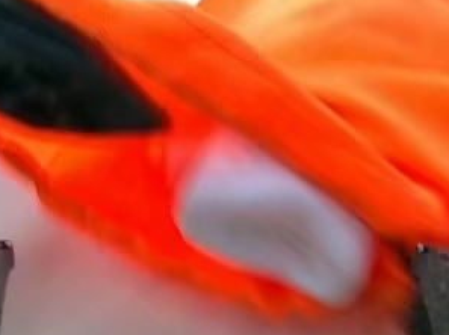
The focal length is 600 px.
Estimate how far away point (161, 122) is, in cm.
12.5
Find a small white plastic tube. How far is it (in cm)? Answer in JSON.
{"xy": [269, 225], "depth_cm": 12.0}
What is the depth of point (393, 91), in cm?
12.9
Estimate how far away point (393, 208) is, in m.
0.113
